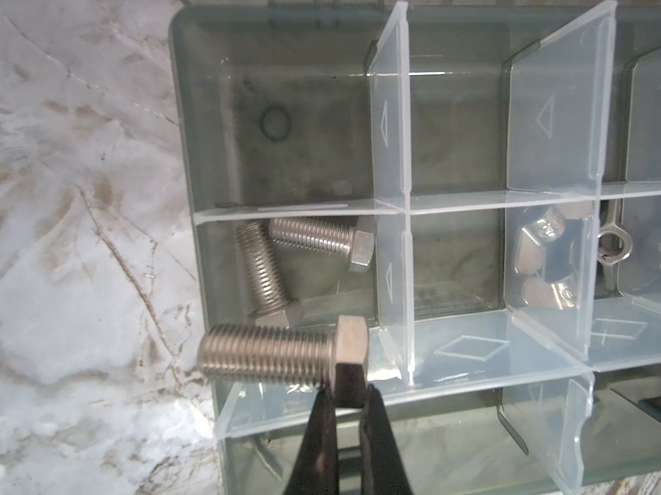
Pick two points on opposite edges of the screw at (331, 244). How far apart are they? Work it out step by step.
Physical span ≈ 4.1 cm
Opposite edges: (288, 244), (374, 244)
Apparent span = 374 − 288 = 86 px
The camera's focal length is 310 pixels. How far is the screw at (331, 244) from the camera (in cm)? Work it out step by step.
Depth = focal length × physical span / apparent span = 310 × 4.1 / 86 = 14.8 cm
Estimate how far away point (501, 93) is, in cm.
16.6
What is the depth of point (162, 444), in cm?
17.1
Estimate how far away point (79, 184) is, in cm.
14.9
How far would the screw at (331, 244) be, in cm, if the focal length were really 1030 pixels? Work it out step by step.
Depth = focal length × physical span / apparent span = 1030 × 4.1 / 86 = 49.1 cm
